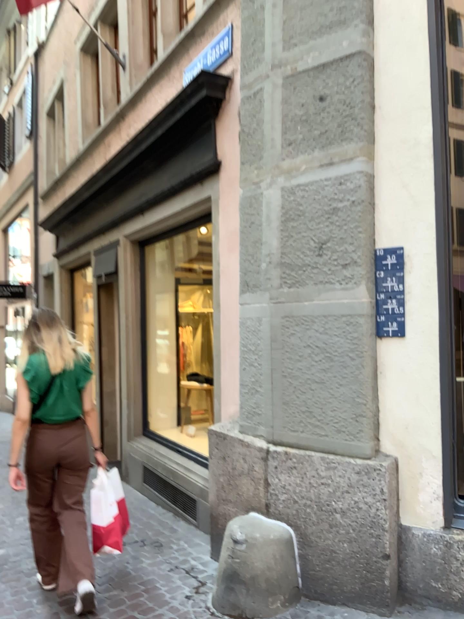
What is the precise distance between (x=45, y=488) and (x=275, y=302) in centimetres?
165

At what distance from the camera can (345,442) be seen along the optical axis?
2.61 meters

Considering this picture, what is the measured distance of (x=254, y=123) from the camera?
3.08 m

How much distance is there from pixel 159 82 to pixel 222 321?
2.29 meters

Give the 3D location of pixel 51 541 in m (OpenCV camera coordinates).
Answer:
(-1.01, 1.29, 2.87)

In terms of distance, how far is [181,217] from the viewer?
4.30 metres

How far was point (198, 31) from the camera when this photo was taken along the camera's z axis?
153 inches

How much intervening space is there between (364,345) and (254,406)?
0.83 meters

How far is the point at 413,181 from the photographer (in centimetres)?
257

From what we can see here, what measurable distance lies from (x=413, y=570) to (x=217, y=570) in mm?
994

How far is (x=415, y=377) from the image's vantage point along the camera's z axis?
8.35 ft

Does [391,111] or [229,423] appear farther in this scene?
[229,423]

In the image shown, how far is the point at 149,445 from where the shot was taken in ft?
15.9

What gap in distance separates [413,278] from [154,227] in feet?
8.92

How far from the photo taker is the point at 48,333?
2896mm

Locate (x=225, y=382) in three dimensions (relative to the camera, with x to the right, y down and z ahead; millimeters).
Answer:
(-54, 489, 3408)

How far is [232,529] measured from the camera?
266 cm

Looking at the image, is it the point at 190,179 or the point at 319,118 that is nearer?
the point at 319,118

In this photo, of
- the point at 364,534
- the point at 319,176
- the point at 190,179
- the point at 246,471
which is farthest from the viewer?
the point at 190,179

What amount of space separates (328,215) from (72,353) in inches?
62.3

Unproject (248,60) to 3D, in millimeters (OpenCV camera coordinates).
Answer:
(95, -1479, 3102)

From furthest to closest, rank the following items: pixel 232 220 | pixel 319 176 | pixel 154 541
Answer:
pixel 154 541 → pixel 232 220 → pixel 319 176

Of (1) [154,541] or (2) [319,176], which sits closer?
(2) [319,176]
